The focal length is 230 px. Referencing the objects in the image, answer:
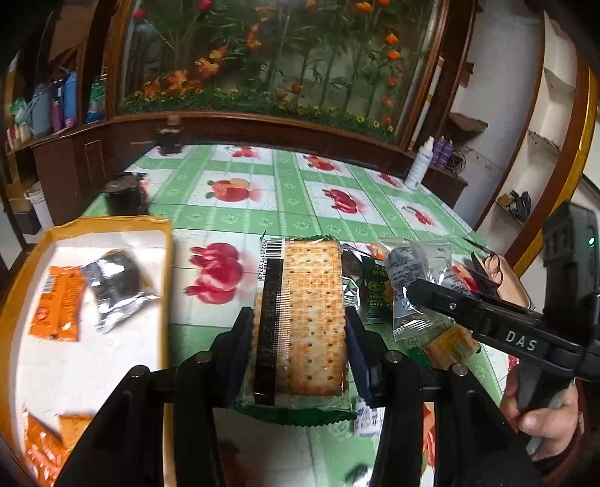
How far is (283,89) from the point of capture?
1037 mm

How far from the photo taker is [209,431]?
43 millimetres

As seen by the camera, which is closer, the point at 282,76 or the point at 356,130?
the point at 282,76

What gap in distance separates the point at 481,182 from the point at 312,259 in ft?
5.99

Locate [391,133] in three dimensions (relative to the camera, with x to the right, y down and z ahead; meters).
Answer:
(0.607, -0.771, 1.269)

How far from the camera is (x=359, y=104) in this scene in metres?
1.16

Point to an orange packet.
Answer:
[58, 304]

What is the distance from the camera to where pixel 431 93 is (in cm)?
113.0

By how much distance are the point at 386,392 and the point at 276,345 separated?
5.4cm

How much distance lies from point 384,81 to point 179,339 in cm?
157.5

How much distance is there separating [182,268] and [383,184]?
0.53m

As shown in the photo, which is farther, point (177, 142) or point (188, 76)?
point (188, 76)

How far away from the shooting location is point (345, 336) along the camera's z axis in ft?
0.33

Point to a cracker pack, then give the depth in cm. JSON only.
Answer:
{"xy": [304, 318], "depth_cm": 10.7}

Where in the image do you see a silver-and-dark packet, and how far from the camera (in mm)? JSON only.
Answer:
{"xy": [116, 285], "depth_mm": 161}

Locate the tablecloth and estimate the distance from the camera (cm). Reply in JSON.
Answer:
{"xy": [263, 187], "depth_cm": 40.1}

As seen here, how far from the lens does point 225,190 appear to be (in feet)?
1.21

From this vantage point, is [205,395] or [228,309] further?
[228,309]

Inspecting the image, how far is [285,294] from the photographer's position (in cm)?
11.5

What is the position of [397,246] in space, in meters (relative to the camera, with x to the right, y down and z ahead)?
(0.092, -0.005, 0.200)

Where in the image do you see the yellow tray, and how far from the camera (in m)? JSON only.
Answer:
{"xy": [165, 285], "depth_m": 0.161}

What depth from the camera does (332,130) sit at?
1.16 m
